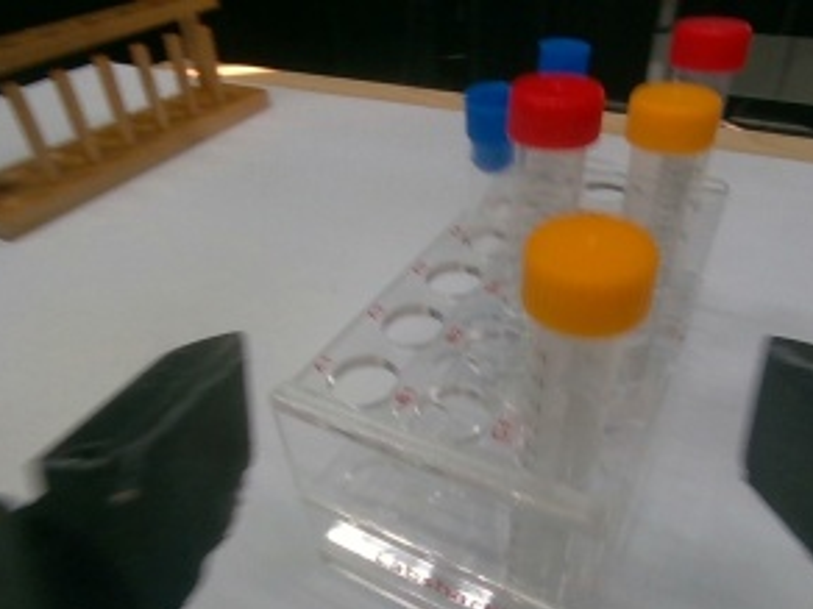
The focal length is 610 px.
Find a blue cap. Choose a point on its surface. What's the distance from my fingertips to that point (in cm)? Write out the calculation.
Where the fingertips would meet: at (483, 379), depth ≈ 11.2 cm
Blue cap: at (488, 95), depth ≈ 16.0 cm
Forward = object depth − fingertip depth = 16.0 − 11.2 = 4.8 cm
Right of the fingertips ≈ 0.5 cm
Down from the fingertips ≈ -7.2 cm
Straight-line distance = √(forward² + right² + down²) = √(4.8² + 0.5² + (-7.2)²) = 8.7 cm
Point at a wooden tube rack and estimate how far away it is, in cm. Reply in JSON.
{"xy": [1, 201], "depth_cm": 35.5}
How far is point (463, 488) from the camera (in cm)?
13.0
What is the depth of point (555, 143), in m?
0.130
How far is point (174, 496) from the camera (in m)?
0.070
